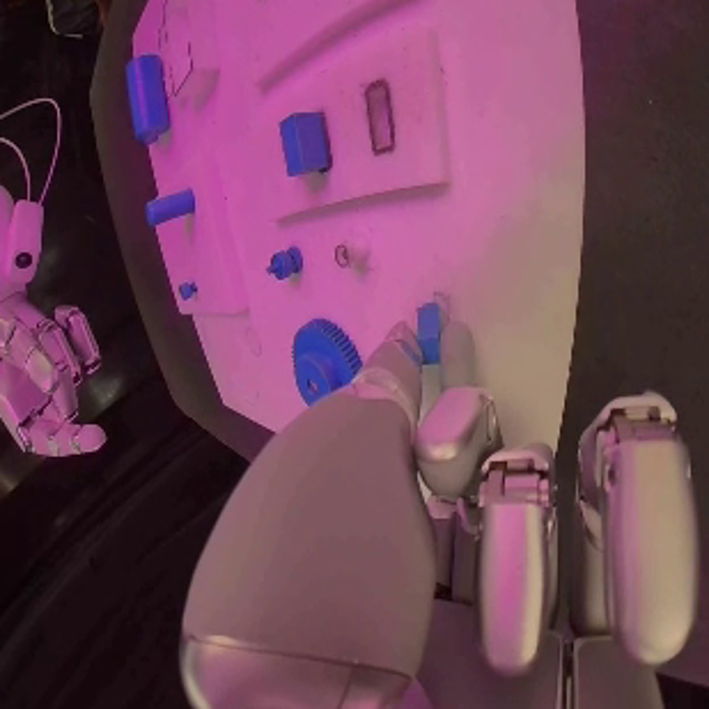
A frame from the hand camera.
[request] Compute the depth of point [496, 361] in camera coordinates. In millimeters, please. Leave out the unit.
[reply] 139
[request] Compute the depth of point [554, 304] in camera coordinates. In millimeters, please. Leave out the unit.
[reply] 113
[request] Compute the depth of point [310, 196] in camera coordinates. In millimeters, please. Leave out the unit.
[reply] 170
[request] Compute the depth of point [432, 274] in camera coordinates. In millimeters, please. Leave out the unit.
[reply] 147
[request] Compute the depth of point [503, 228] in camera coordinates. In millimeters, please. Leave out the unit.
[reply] 118
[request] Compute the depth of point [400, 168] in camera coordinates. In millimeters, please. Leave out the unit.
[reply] 130
